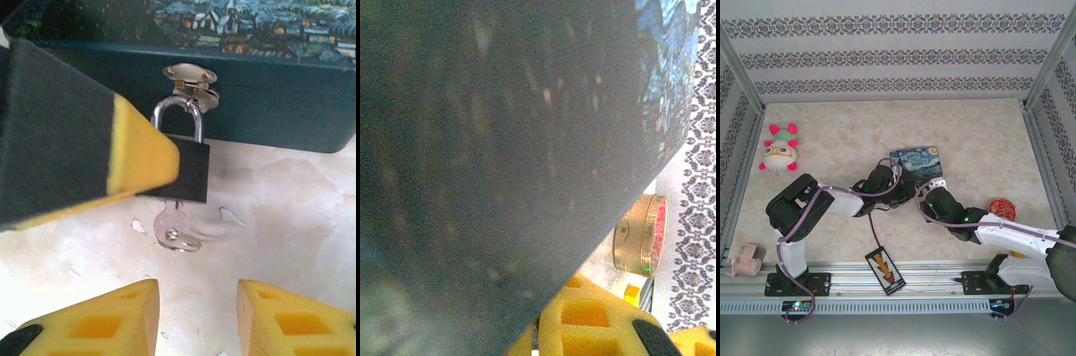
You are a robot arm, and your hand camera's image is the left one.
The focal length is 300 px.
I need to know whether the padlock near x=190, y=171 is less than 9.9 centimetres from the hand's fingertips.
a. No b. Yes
b. Yes
